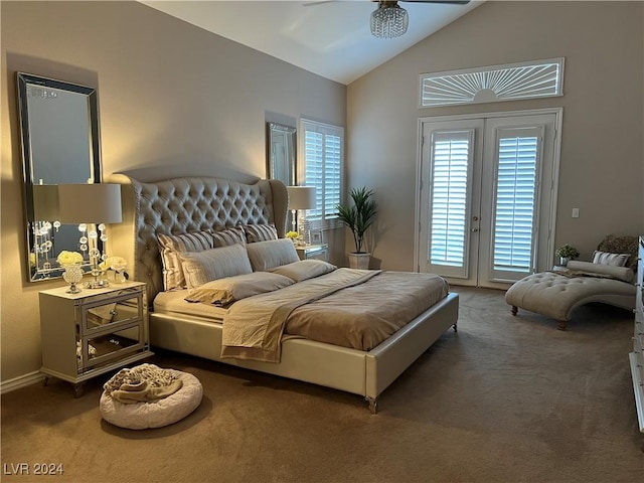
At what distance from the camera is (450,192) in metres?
6.97

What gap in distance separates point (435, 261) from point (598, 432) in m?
4.39

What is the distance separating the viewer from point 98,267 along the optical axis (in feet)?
12.3

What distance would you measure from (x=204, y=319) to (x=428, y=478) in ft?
6.90

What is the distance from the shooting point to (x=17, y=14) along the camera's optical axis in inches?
131

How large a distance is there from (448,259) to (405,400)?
13.4 ft

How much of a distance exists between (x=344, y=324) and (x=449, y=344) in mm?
1657

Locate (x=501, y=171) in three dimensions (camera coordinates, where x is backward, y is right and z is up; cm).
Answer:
(-658, 248, 96)

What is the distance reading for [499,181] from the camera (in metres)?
6.61

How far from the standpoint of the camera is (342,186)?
770cm

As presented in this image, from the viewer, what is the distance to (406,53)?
7051 millimetres

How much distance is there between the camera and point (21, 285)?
11.4ft

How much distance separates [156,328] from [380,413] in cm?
202

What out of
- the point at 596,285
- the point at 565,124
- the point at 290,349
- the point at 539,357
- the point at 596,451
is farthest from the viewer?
the point at 565,124

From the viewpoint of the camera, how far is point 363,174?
7645mm

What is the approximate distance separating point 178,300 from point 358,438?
1935 mm

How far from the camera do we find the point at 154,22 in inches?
170

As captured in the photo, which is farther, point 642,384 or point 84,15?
point 84,15

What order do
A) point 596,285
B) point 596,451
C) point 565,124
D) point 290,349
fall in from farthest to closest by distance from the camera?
1. point 565,124
2. point 596,285
3. point 290,349
4. point 596,451

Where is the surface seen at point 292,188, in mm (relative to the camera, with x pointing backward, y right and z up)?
(-5871, -365, 649)

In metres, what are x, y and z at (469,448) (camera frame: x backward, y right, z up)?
(-2.71, 0.84, -1.17)

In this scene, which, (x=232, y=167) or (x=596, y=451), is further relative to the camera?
(x=232, y=167)

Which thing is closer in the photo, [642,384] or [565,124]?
[642,384]
